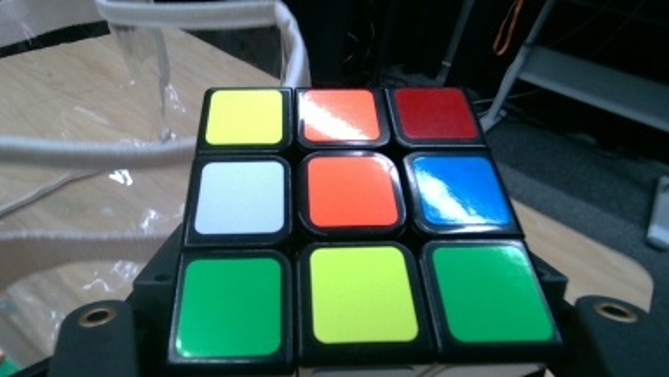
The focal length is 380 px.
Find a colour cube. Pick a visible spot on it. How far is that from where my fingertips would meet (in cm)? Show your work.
Where the fingertips would meet: pixel (329, 232), depth ~ 11.2 cm
Colour cube: pixel (359, 301), depth ~ 6.5 cm
Ahead = object depth - fingertip depth = 6.5 - 11.2 = -4.7 cm
Right of the fingertips ~ 0.2 cm
Down from the fingertips ~ 0.9 cm
Total distance = sqrt(ahead**2 + right**2 + down**2) = sqrt((-4.7)**2 + 0.2**2 + 0.9**2) = 4.8 cm
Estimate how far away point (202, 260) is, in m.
0.07
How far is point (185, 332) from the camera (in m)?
0.06
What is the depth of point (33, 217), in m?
0.34
